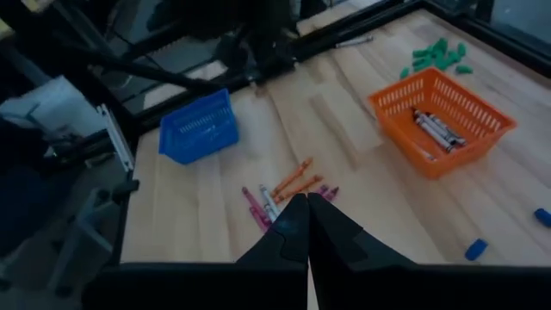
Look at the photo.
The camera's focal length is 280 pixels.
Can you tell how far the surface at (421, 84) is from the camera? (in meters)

Somewhere near 0.433 m.

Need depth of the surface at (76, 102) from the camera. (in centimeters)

Its depth is about 188.4 cm.

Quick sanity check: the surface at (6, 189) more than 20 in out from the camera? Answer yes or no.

yes

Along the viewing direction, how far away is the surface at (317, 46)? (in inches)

25.0 in, roughly.

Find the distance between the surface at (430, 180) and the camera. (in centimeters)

Roughly 37.1 cm.

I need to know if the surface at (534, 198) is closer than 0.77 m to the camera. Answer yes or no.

yes

